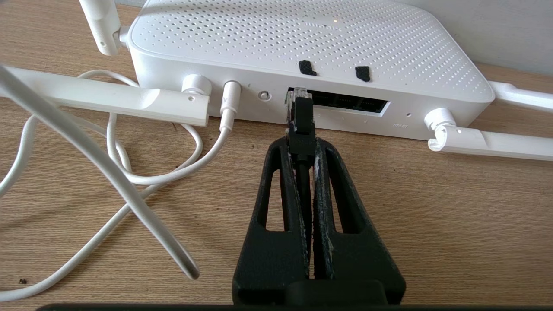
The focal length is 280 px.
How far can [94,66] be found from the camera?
0.17m

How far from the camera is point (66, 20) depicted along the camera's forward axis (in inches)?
7.29

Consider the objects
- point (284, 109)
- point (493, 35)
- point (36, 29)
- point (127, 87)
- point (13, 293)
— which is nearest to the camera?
point (13, 293)

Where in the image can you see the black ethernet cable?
(300, 125)

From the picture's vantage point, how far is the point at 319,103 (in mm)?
151

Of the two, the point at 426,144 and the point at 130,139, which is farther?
the point at 426,144

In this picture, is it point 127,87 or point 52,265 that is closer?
point 52,265

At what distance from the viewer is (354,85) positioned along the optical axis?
0.454ft

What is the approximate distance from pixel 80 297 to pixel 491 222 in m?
0.18

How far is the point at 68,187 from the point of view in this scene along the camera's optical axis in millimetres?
115

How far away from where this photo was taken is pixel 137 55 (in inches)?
5.13

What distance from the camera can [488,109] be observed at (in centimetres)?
20.8

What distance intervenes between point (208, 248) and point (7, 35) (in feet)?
0.60

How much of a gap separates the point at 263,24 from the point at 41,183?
0.432 feet

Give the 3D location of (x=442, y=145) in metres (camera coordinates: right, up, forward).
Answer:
(0.083, 0.007, 0.141)

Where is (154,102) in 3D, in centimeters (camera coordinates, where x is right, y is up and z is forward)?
(-5.3, 2.5, 12.0)

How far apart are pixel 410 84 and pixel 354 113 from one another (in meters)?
0.03

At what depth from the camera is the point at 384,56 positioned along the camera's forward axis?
0.16 meters
